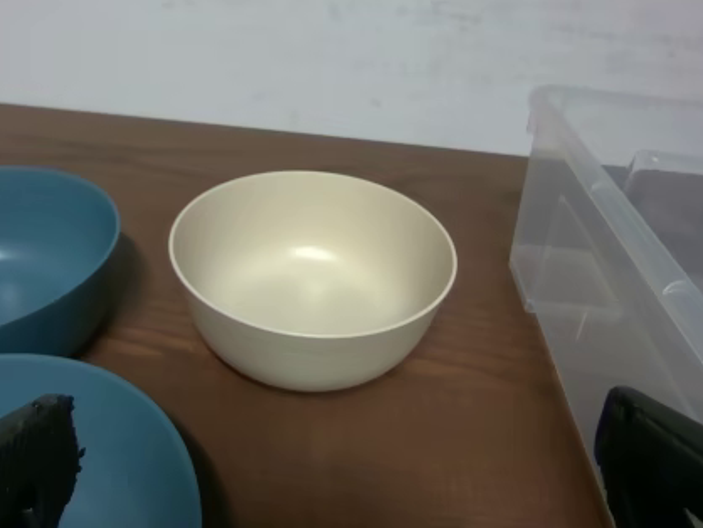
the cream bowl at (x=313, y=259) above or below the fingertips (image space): Above
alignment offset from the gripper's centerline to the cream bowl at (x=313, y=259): Left by 9 millimetres; down by 120 millimetres
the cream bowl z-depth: 389 millimetres
